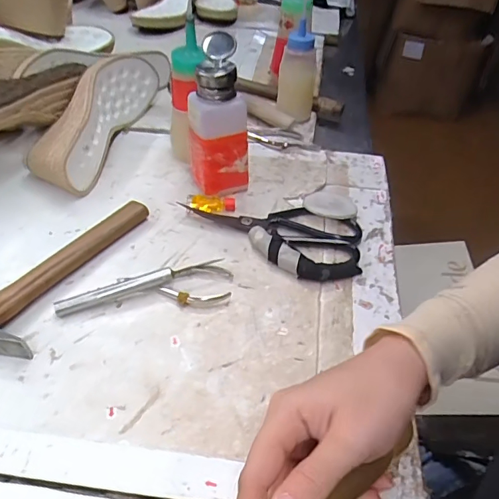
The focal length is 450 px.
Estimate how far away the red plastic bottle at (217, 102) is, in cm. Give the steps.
Edge pixels: (215, 30), (221, 195)
Real span ≈ 17.6 cm
Span in pixels = √((221 - 215)² + (195 - 30)²) = 165 px
Depth = focal length · real span / span in pixels = 450 · 17.6 / 165 = 48.0 cm
